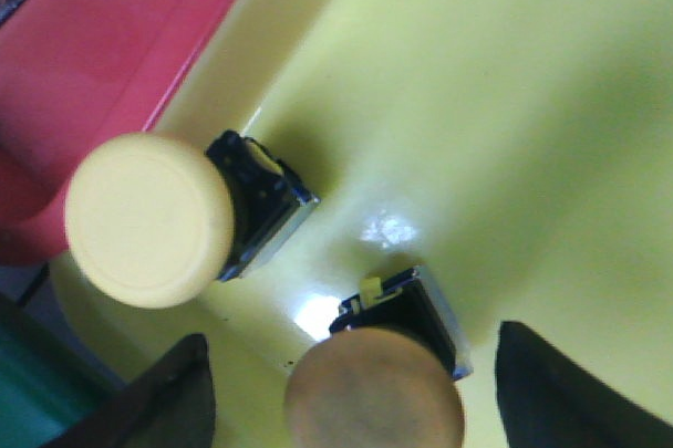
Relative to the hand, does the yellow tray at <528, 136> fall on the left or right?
Right
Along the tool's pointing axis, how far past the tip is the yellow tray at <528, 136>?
Roughly 7.6 centimeters
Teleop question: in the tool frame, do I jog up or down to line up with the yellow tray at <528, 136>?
Up
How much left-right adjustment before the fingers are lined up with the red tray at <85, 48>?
Left by 10.0 centimeters
